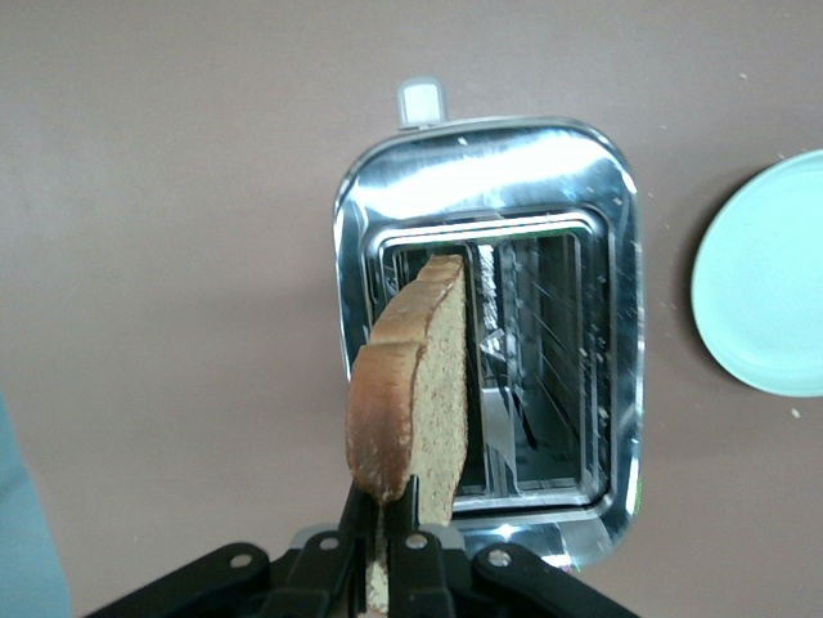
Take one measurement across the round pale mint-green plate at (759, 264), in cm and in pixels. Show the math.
Actual size ≈ 17.5 cm
Edge pixels: (757, 177), (757, 388)
Size in the image = 388 − 177 = 211 px
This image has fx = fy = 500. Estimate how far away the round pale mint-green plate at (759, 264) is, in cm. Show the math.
Depth = focal length × actual size / size in the image = 500 × 17.5 / 211 = 41.5 cm
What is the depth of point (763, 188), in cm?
38.7
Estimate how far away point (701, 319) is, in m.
0.409
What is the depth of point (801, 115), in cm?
38.7
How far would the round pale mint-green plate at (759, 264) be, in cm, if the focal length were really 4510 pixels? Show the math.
Depth = focal length × actual size / size in the image = 4510 × 17.5 / 211 = 374.1 cm
